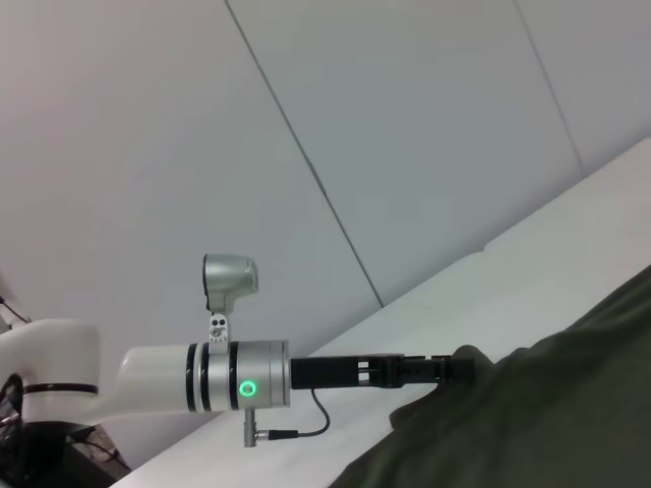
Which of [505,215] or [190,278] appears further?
[505,215]

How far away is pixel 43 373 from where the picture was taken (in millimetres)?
464

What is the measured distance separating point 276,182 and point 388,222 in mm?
172

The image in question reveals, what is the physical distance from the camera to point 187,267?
0.79 metres

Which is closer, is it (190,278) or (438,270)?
(190,278)

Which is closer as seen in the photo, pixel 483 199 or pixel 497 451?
pixel 497 451

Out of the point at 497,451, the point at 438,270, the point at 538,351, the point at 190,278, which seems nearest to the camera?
the point at 497,451

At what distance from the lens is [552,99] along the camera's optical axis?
93.8 cm

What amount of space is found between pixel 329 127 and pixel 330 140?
0.02 metres

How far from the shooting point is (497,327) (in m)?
0.63

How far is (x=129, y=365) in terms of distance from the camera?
0.48 metres

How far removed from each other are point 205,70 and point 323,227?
25.3 centimetres

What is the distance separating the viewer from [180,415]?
80.1 centimetres

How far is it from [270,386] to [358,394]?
0.592 feet

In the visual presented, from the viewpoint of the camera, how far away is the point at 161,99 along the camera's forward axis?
2.478 feet

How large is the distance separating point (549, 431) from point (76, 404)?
13.53 inches

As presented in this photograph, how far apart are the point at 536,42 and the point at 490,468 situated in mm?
697

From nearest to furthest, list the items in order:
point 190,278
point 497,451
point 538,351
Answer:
1. point 497,451
2. point 538,351
3. point 190,278

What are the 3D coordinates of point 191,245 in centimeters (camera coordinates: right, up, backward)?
(-17.9, 0.2, -79.0)

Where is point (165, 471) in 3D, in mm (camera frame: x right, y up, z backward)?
(-190, -258, -714)

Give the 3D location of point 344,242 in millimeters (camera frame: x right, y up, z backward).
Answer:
(18, 6, -858)

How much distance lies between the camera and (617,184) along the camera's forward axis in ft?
2.76

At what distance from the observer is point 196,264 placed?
31.32 inches
